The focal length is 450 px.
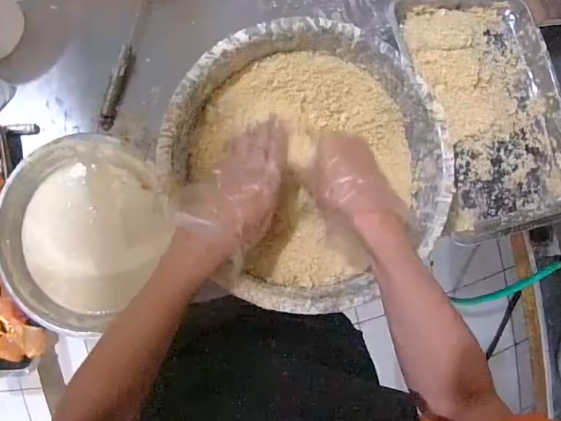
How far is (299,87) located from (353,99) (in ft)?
0.243

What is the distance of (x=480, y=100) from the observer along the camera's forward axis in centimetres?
64.5

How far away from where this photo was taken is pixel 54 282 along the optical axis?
0.536 meters

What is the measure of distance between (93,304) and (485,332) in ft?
4.366

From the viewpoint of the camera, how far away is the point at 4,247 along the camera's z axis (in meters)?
0.508

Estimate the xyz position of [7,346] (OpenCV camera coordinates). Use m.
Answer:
(-0.364, 0.195, 0.512)

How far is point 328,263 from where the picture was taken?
542mm

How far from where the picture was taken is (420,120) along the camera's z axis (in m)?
0.542

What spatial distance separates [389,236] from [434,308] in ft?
0.264

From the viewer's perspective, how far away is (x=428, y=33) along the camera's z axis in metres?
0.640

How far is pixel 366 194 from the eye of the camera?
440mm

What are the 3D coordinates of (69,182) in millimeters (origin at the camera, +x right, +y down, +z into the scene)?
(-294, -36, 582)

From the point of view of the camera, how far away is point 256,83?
1.824ft

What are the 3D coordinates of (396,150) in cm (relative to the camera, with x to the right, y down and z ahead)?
(15.7, -7.8, 58.8)

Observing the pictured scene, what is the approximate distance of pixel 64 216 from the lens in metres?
0.571
